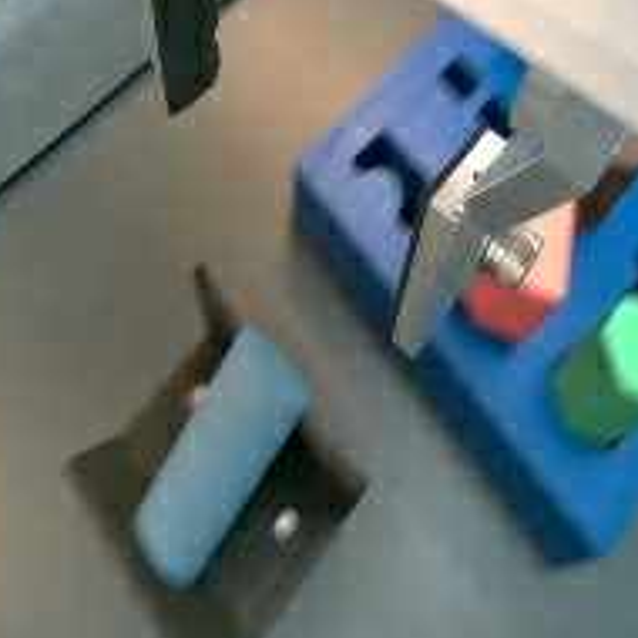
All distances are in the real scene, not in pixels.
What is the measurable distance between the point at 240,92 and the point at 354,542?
10.19 inches

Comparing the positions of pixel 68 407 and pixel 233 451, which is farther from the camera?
pixel 68 407

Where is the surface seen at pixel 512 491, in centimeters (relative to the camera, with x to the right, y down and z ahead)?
(10.8, 7.3, 31.0)

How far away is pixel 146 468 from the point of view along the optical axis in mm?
304

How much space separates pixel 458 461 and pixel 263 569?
12.6cm

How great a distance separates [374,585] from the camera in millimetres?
304

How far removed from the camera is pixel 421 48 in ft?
1.179

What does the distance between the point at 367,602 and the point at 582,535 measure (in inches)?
4.45

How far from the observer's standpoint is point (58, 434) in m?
0.311

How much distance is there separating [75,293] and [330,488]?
196mm

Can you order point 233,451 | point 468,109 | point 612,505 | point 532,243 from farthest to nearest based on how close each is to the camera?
point 468,109 > point 612,505 > point 233,451 > point 532,243

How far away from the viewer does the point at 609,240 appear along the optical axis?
1.071 feet

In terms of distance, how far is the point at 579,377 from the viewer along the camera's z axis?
0.888ft

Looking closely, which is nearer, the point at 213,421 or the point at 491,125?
the point at 213,421

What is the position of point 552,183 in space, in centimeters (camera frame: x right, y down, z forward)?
(4.2, -1.8, 9.7)

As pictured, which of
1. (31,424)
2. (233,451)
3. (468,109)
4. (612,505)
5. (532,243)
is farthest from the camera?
(468,109)

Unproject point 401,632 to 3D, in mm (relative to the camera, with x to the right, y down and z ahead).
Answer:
(45, 129, 299)

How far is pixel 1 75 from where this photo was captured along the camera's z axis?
34.0 cm

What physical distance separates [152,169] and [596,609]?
34.7 centimetres

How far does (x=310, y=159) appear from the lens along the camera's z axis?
0.327m

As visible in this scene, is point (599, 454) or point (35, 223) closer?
point (599, 454)

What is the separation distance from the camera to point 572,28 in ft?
0.233

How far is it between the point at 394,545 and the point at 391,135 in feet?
0.614
